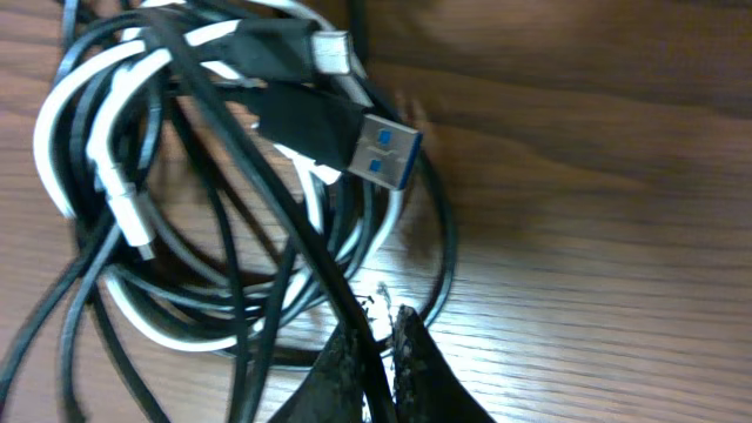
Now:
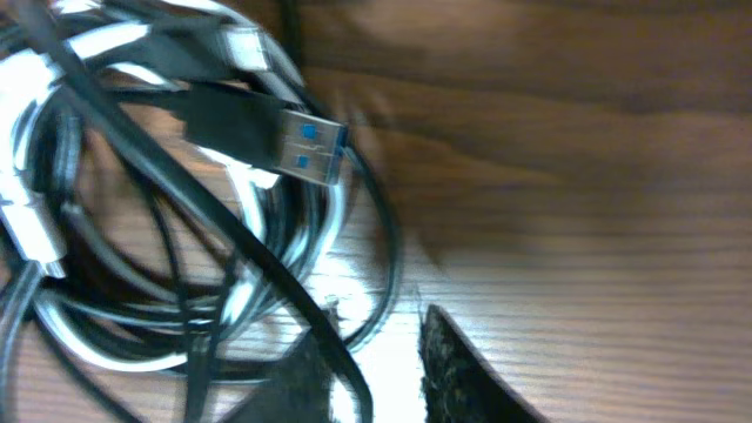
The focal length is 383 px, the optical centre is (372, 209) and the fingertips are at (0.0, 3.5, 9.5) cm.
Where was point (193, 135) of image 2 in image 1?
[266, 131]
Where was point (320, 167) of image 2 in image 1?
[392, 171]
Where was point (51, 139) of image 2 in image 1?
[131, 129]
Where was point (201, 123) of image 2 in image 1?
[275, 120]
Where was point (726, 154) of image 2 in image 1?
out of view
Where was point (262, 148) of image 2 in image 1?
[336, 149]
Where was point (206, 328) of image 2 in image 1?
[253, 314]
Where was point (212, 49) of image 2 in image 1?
[296, 52]
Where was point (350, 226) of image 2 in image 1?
[404, 222]
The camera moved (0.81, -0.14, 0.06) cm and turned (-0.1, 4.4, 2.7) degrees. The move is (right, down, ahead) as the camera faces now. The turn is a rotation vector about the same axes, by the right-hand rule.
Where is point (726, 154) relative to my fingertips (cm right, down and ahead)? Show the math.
In image 1: out of view, so can't triangulate
Estimated depth: about 10.3 cm
Right of the camera: about 9.7 cm
Down from the camera: about -1.5 cm
Offset = (right, down, depth) - fingertips = (9.7, -1.5, 10.3) - (0.0, 3.5, 9.5) = (9.7, -5.0, 0.8) cm
If I closed now, would that point be between the fingertips? no
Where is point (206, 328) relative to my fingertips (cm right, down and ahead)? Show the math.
In image 1: (253, 314)
Lens distortion: small, but the shift is too small to rely on once the turn is undone
Estimated depth: about 13.1 cm
Right of the camera = (x - centre x) * depth / focal length = (206 - 372) * 13.1 / 383 = -5.7 cm
Down from the camera = (y - centre y) * depth / focal length = (328 - 209) * 13.1 / 383 = 4.1 cm
Offset = (right, down, depth) - fingertips = (-5.7, 4.1, 13.1) - (0.0, 3.5, 9.5) = (-5.7, 0.6, 3.6) cm
If I closed now, would that point be between the fingertips? no
